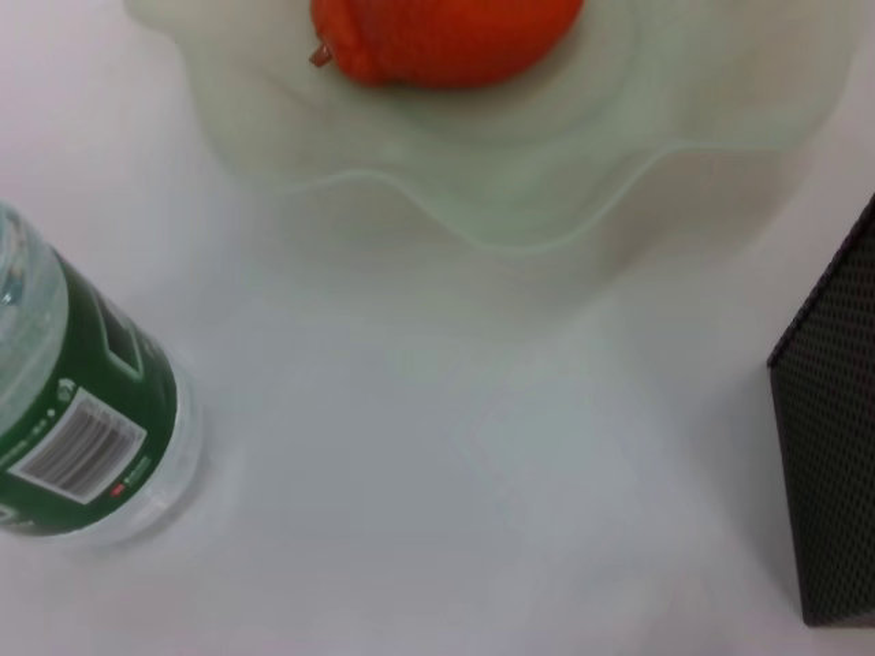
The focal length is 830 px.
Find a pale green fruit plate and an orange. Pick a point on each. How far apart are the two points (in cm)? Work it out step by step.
Pale green fruit plate: at (547, 205), depth ≈ 25.5 cm
Orange: at (439, 33), depth ≈ 23.5 cm
Offset in the image plane ≈ 5.6 cm
Depth offset = 25.5 − 23.5 = 2.0 cm
Straight-line distance = √(offset in the image plane² + depth offset²) = √(5.6² + 2.0²) = 5.9 cm
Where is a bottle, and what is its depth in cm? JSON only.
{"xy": [77, 424], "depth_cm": 17.0}
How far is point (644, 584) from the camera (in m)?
0.208
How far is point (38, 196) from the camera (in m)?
0.275
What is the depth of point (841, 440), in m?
0.175
